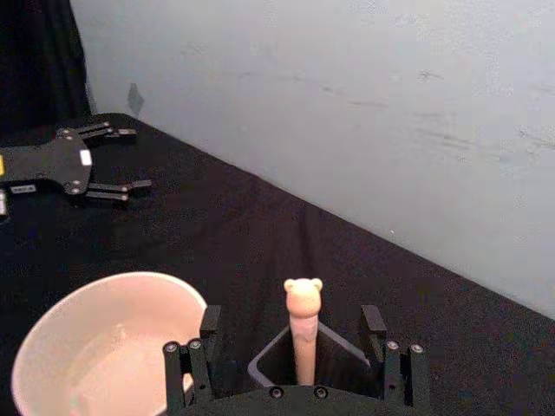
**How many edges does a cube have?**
A cube has 12 edges.

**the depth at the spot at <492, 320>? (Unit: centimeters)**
37.2

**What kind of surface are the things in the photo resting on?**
They are resting on a flat surface covered with black cloth.

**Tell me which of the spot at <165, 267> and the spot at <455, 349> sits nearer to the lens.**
spot at <455, 349>

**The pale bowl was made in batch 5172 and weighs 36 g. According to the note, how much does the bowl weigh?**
The bowl weighs 36 g.

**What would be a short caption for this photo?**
Robot gripper facing a bear-topped stick

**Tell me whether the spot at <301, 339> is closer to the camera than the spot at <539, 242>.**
Yep.

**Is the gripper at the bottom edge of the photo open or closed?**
It is open.

